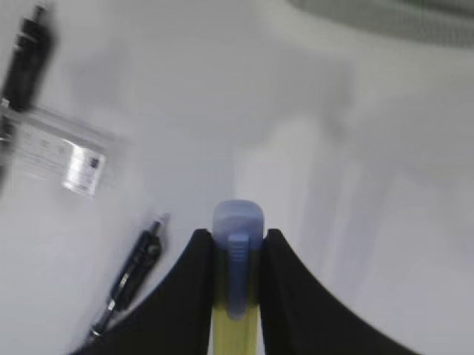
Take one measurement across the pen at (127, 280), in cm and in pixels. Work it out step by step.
Actual span ≈ 1.5 cm
Opposite edges: (118, 275), (140, 287)
Apparent span = √((140 − 118)² + (287 − 275)²) = 25 px
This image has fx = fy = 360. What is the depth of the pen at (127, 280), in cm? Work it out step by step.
Depth = focal length × actual span ÷ apparent span = 360 × 1.5 ÷ 25 = 21.6 cm
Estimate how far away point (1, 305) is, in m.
0.229
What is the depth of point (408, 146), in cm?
21.2
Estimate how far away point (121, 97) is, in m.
0.211
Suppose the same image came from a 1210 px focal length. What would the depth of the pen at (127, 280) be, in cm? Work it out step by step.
Depth = focal length × actual span ÷ apparent span = 1210 × 1.5 ÷ 25 = 72.6 cm
